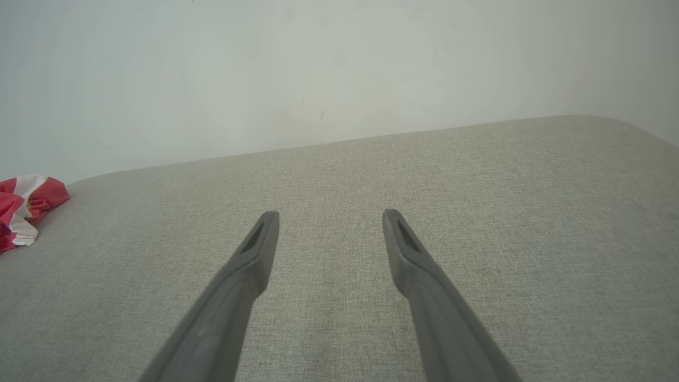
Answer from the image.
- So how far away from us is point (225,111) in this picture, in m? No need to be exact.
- The depth is 0.56 meters.
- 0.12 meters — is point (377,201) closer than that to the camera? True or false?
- False
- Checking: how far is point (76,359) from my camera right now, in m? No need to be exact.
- Looks like 0.19 meters.
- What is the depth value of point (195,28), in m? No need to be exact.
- The camera is 0.47 meters from point (195,28).
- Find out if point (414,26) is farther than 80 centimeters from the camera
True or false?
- False
